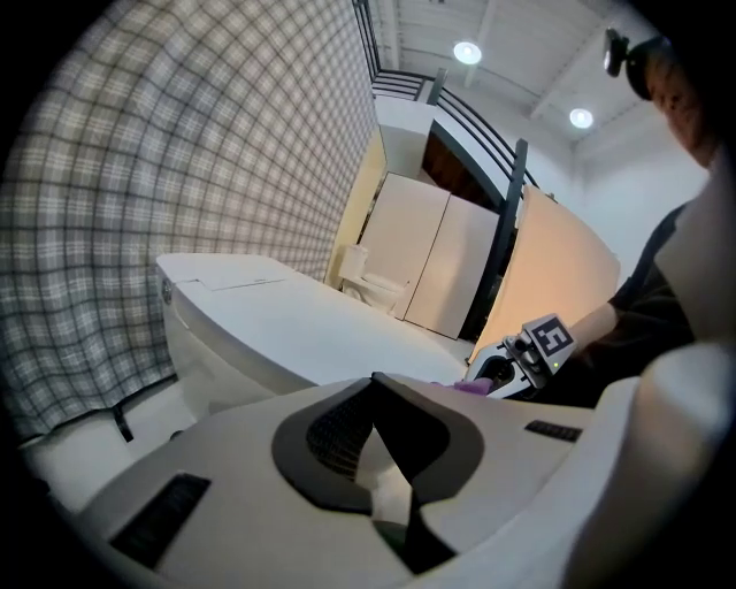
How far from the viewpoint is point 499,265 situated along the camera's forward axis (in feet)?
6.506

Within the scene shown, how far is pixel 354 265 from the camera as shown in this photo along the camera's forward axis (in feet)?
5.242

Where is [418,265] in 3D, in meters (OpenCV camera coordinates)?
(0.591, -0.334, 2.070)

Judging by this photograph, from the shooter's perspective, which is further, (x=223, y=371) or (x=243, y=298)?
(x=243, y=298)

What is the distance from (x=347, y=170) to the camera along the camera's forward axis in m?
1.131

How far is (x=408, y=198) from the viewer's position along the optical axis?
2.027m

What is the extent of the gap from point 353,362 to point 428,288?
6.505 ft

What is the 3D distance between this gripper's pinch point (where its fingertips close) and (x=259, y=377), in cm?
18.7

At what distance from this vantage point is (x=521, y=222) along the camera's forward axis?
1.215m

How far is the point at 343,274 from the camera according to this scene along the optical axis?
63.63 inches

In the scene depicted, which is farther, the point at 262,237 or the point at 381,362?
the point at 262,237

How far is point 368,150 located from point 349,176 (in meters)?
0.407

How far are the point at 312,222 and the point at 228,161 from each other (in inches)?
25.43

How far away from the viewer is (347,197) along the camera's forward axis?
4.342 feet

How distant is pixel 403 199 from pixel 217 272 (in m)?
2.208

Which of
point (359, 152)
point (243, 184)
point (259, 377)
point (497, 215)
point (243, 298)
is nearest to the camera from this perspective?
point (259, 377)

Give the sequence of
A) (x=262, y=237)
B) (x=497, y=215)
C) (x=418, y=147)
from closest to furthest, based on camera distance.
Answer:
(x=262, y=237)
(x=497, y=215)
(x=418, y=147)

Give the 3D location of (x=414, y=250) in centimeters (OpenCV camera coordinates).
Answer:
(55.0, -51.9, 206.4)

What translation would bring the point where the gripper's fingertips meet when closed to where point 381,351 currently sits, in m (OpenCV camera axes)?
(0.013, 0.056, 0.201)

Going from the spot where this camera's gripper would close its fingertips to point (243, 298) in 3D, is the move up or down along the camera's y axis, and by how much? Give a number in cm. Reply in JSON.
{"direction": "up", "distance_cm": 4.2}

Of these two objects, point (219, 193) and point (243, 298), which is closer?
point (243, 298)

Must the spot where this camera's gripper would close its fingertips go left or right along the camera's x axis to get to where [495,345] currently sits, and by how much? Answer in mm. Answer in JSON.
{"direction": "right", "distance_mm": 205}

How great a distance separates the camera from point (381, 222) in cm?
209.0

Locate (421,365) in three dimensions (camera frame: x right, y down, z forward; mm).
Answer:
(101, 142, 316)

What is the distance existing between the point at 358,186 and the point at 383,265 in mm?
969

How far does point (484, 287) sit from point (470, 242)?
615mm

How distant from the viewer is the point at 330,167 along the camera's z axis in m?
0.915
